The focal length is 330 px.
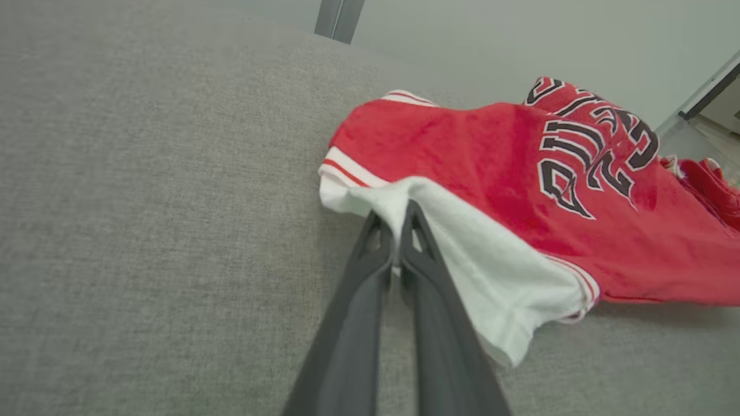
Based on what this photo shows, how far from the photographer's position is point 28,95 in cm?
15.5

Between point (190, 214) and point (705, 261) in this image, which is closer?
point (190, 214)

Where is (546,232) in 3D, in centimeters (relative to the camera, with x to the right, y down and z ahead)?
(11.0, 1.5, 20.0)

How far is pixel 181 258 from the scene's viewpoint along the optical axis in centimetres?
13.3

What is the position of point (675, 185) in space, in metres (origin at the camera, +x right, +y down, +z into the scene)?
(0.319, -0.023, 0.320)

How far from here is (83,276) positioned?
11.8 cm

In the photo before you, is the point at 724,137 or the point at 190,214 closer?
the point at 190,214

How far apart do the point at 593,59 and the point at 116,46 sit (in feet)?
2.99

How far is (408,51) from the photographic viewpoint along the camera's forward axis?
0.67 meters

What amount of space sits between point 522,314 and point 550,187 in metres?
0.10

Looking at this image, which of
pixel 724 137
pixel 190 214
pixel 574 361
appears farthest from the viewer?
pixel 724 137

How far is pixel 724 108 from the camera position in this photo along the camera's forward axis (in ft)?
10.78

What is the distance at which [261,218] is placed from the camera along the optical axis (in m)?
0.16

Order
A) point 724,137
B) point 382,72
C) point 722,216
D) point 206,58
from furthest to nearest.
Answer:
1. point 724,137
2. point 722,216
3. point 382,72
4. point 206,58

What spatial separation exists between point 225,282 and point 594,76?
956 mm

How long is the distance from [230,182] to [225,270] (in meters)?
0.05

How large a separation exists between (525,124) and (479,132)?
0.04 metres

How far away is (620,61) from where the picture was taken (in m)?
0.75

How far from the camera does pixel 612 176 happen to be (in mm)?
267

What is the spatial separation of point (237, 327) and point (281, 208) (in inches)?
2.29

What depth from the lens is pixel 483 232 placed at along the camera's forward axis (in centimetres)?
14.6

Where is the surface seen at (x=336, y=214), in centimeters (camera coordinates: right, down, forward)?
(-1.7, 0.3, 17.2)

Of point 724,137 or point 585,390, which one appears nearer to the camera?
point 585,390
